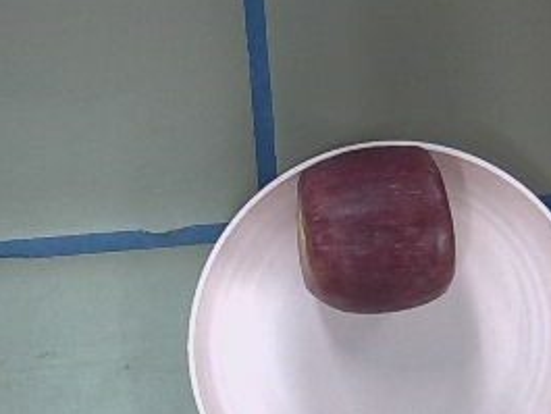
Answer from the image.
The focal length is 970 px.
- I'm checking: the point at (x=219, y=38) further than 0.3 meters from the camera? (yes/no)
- Yes.
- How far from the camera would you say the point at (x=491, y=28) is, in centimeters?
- 48.6 centimeters.
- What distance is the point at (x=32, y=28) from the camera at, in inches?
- 19.0 inches.
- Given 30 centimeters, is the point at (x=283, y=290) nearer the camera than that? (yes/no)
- No.
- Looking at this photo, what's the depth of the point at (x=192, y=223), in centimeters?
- 48.8 centimeters.
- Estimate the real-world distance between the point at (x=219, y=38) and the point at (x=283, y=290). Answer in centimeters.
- 12.7 centimeters.
